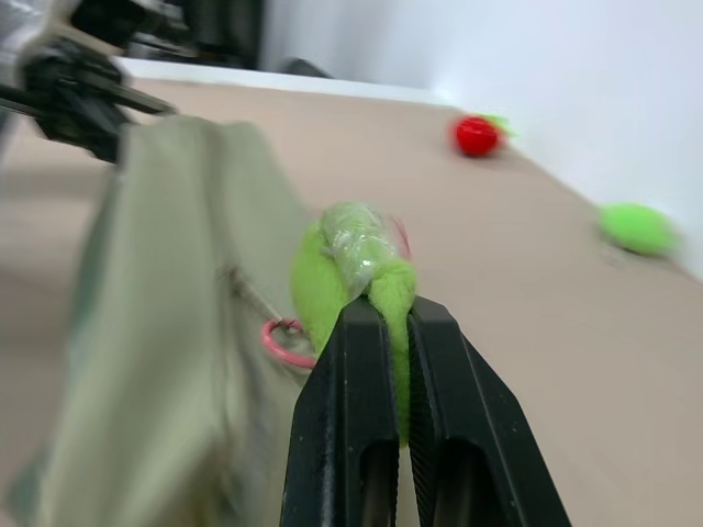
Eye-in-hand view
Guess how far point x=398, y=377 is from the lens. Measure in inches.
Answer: Estimated at 2.9 inches.
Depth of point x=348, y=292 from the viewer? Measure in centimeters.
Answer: Close to 9.8 centimeters.
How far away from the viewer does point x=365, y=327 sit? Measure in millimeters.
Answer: Estimated at 75 millimeters.
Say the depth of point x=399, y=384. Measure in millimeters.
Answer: 74 millimeters or so.
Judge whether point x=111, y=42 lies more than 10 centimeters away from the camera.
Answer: Yes.
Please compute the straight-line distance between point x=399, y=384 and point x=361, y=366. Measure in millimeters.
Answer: Around 10 millimeters, point to point.
